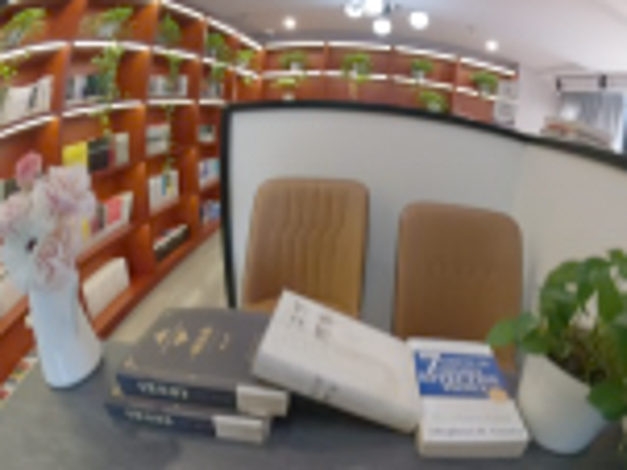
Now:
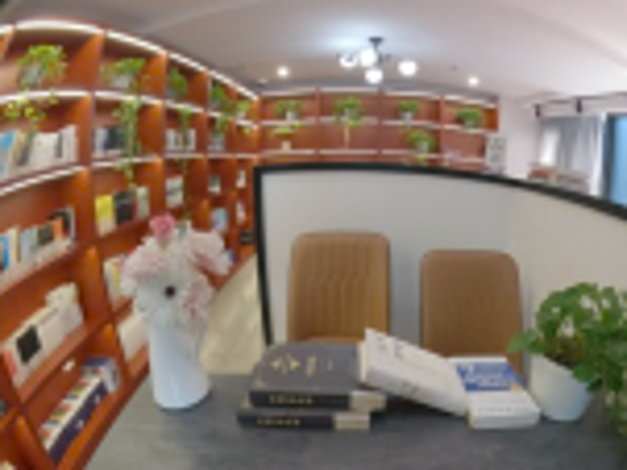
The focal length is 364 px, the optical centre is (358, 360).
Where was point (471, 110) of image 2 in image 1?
[488, 75]
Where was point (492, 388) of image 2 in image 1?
[460, 394]
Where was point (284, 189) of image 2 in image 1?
[255, 129]
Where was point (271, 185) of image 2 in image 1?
[242, 124]
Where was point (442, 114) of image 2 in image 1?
[456, 76]
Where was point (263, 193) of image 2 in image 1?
[232, 134]
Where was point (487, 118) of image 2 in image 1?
[505, 85]
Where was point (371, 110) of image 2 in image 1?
[381, 66]
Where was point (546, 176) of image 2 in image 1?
[563, 131]
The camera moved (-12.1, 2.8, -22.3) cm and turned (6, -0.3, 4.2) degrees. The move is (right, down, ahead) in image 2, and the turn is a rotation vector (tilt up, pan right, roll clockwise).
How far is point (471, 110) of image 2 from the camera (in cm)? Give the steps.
Match in image 1: (488, 75)
Lens distortion: too large to triangulate
Depth by eye ≈ 361.6 cm
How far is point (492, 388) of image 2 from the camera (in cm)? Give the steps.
Match in image 1: (460, 394)
Lens distortion: too large to triangulate
Depth by eye ≈ 69.6 cm
